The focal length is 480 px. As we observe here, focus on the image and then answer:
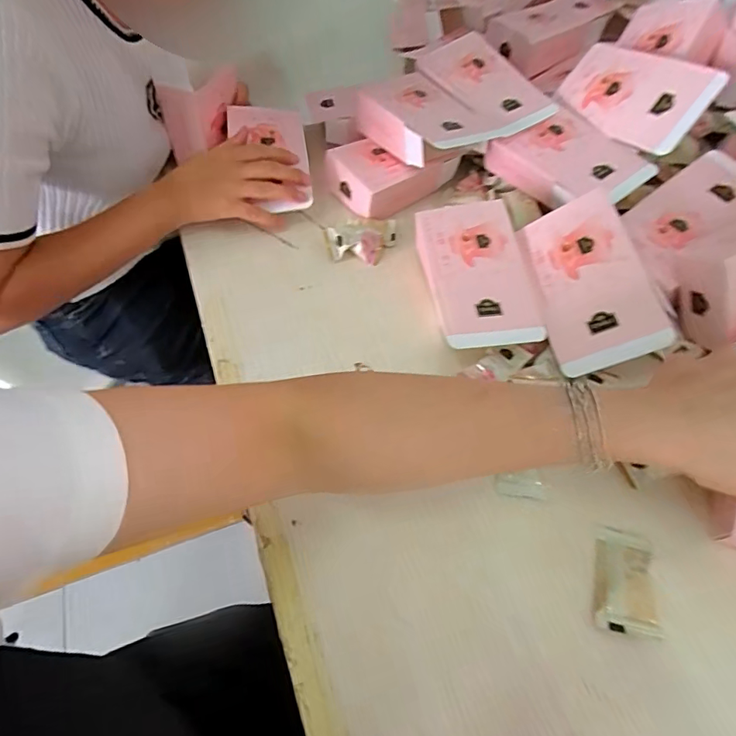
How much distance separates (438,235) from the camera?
0.447 m

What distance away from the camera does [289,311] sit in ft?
1.505

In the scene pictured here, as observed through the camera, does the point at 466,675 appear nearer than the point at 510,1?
Yes

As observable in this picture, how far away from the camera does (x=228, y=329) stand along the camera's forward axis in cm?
44.1

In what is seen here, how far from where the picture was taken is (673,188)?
465mm

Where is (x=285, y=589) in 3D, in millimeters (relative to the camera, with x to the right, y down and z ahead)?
(-55, 147, 317)

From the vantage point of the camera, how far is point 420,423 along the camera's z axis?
26.6cm

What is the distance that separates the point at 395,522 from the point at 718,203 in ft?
1.392

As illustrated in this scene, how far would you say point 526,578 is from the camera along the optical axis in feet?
1.052

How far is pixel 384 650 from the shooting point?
0.981 ft

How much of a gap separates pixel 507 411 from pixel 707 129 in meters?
0.501

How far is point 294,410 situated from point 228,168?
33.8 centimetres

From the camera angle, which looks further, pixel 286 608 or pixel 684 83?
pixel 684 83

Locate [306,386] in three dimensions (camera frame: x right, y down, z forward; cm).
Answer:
(-3.6, 1.1, 28.0)

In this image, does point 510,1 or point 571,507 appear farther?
point 510,1

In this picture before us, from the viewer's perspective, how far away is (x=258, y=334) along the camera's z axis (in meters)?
0.441

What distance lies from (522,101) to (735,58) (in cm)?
25.3

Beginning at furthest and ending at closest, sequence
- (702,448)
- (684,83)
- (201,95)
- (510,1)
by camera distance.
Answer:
(510,1), (201,95), (684,83), (702,448)

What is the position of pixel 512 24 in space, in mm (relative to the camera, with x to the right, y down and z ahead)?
(200, -476, 664)

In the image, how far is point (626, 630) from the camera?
0.295 metres

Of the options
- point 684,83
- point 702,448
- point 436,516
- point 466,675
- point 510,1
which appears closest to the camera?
point 702,448

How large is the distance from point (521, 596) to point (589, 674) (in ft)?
0.177

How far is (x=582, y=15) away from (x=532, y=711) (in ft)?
2.588
